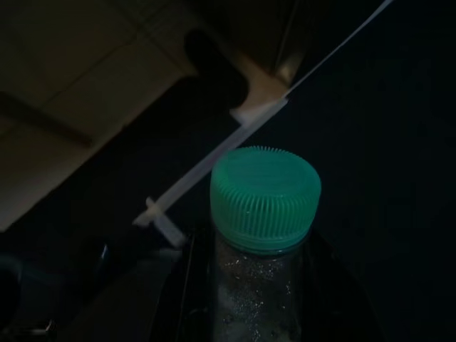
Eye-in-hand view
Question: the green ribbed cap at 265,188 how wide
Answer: ~0.026 meters

